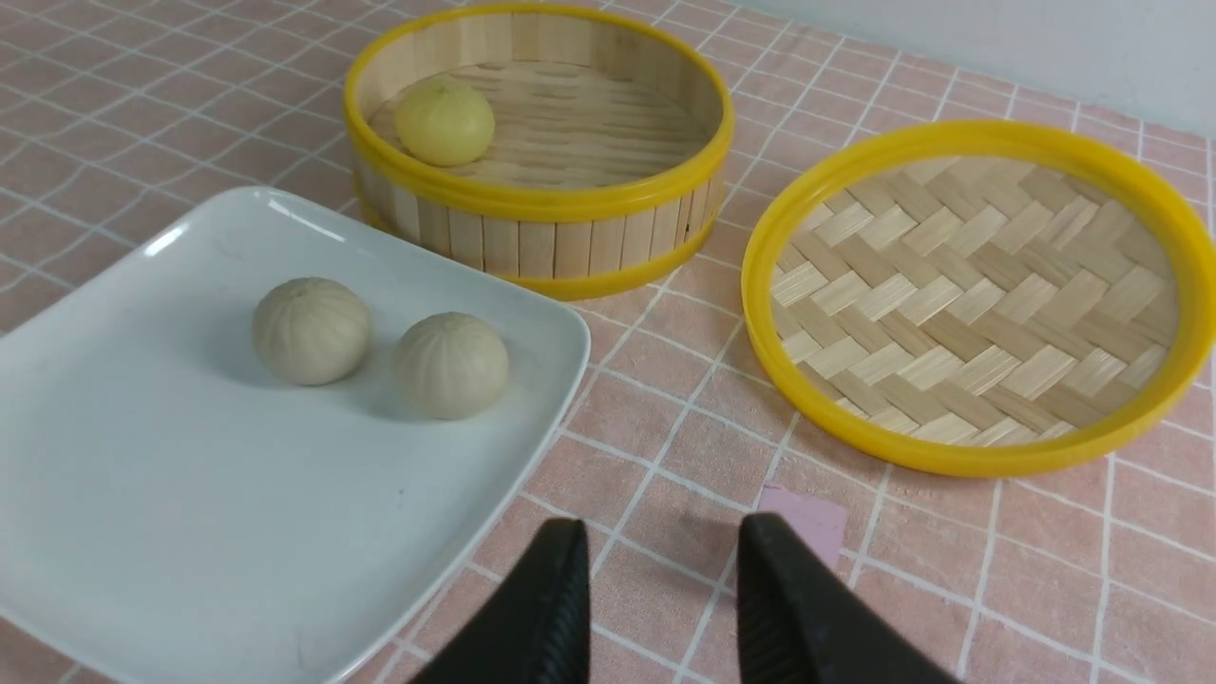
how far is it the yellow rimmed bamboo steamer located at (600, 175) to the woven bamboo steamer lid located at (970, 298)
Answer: 217 mm
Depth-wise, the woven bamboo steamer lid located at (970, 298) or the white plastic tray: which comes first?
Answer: the white plastic tray
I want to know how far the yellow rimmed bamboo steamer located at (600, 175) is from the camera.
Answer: 508 mm
